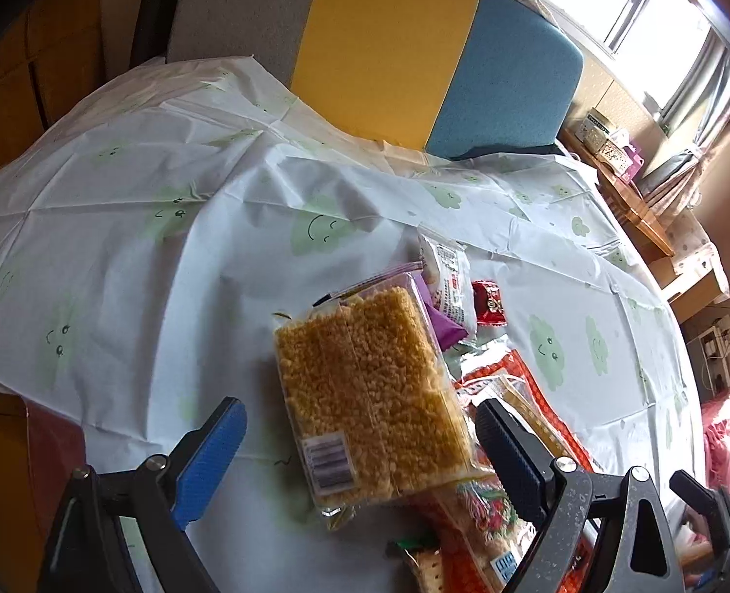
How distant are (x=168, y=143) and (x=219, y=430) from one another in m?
0.303

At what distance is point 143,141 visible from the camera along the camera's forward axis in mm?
230

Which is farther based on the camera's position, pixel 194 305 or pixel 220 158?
pixel 220 158

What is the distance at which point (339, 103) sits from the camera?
628 mm

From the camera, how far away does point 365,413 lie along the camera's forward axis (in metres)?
0.122

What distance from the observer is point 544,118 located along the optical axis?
63.6 cm

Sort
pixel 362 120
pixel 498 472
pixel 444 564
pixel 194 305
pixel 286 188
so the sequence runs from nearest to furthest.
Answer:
pixel 498 472
pixel 444 564
pixel 194 305
pixel 286 188
pixel 362 120

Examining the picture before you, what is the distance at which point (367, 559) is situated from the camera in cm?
10.9

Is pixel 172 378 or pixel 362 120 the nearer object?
pixel 172 378

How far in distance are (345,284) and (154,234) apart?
0.144 meters

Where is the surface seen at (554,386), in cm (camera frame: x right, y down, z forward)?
(15.9, 7.3, 20.6)

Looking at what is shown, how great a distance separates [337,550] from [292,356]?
4.07 inches

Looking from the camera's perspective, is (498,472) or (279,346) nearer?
(498,472)

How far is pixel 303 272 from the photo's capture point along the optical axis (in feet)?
0.618

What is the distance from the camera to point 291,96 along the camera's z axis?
1.808ft

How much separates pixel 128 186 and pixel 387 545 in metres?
0.329

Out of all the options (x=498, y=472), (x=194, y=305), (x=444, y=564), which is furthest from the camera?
(x=194, y=305)

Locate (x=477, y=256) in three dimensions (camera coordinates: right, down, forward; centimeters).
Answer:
(9.9, -3.6, 25.1)

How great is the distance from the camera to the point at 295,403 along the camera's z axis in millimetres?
129

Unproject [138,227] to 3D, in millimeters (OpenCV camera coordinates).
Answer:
(-168, -54, 173)

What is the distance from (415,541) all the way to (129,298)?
21.9 centimetres

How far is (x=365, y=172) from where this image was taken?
27.3cm

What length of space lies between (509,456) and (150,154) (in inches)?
14.08
